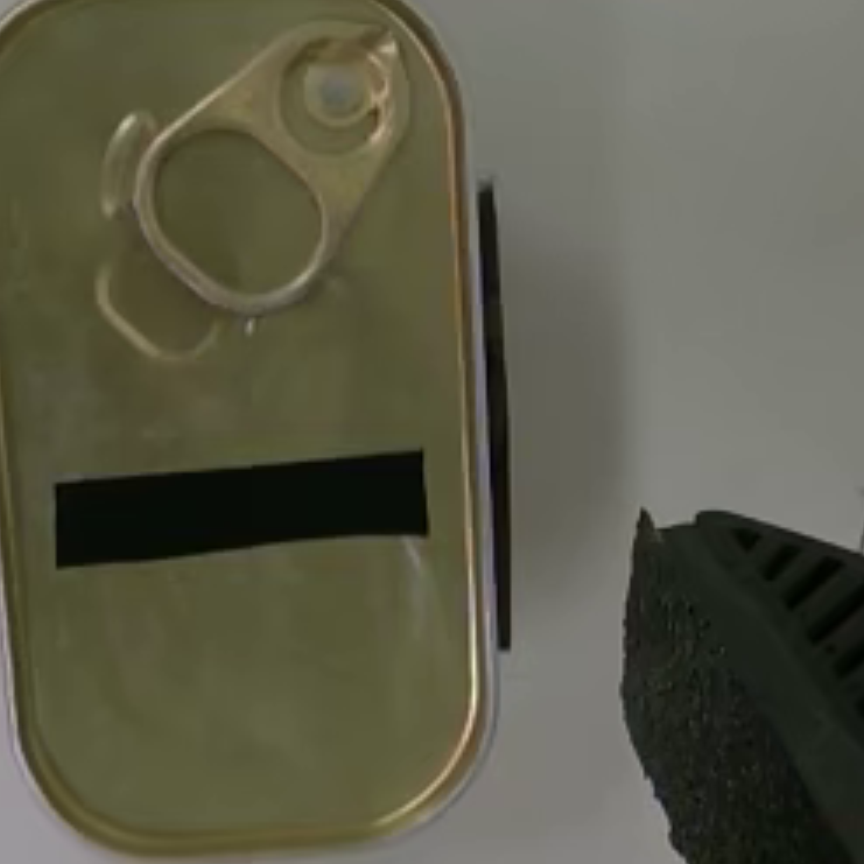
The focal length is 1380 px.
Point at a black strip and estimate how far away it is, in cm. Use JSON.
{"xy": [162, 515], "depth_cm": 15.9}
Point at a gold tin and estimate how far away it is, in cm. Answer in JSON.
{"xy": [208, 159], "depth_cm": 15.3}
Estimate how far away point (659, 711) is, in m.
0.108
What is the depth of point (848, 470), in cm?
20.5
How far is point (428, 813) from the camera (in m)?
0.166
